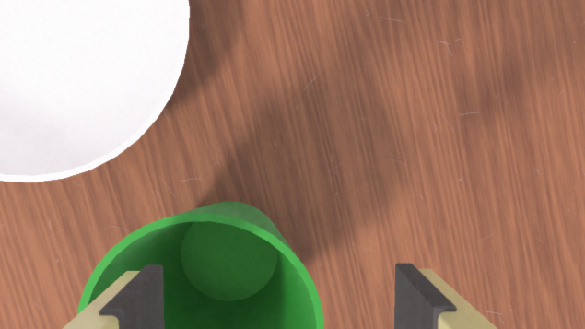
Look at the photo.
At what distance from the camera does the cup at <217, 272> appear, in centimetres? Roughly 25 centimetres from the viewpoint.
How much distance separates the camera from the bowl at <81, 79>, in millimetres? Approximately 239 millimetres.
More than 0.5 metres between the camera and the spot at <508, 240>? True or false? False
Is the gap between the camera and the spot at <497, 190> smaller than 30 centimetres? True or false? True
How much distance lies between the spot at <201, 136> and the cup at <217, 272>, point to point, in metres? Best guess: 0.08 metres.
